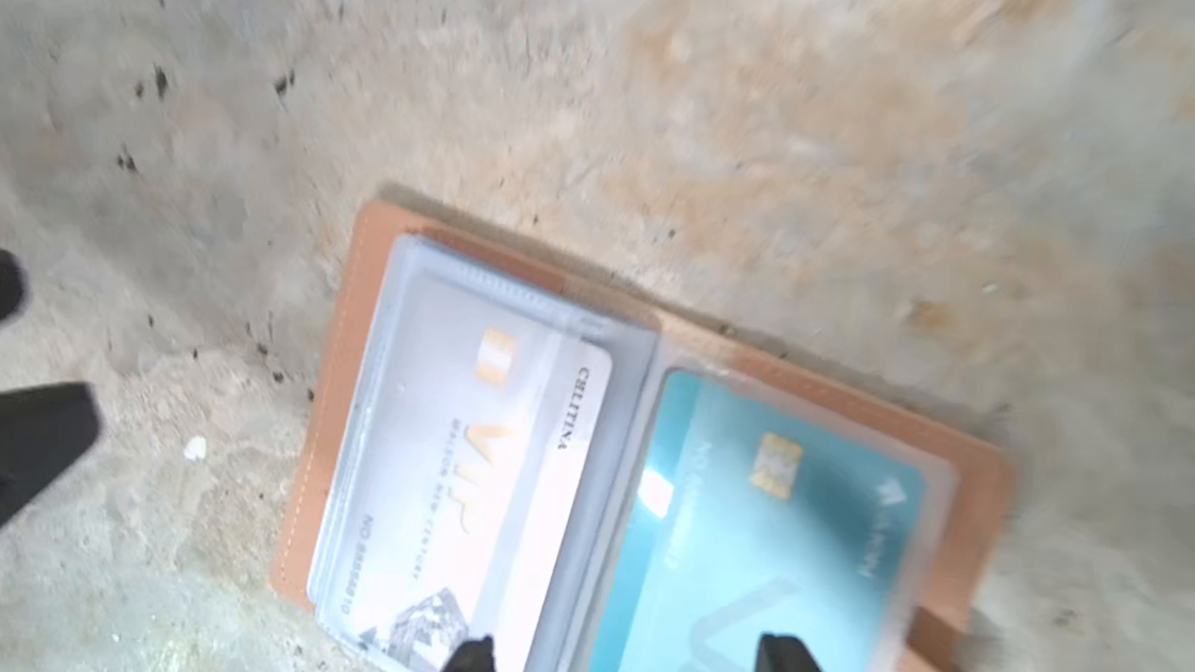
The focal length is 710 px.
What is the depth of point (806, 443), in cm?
14.9
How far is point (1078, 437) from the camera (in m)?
0.146
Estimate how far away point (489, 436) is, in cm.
17.3
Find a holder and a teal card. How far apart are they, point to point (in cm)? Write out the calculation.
Holder: pixel (976, 513), depth ≈ 14.6 cm
Teal card: pixel (743, 558), depth ≈ 15.4 cm
Difference in the image plane ≈ 4.8 cm
Depth difference = 15.4 − 14.6 = 0.8 cm
Straight-line distance = √(difference in the image plane² + depth difference²) = √(4.8² + 0.8²) = 4.9 cm
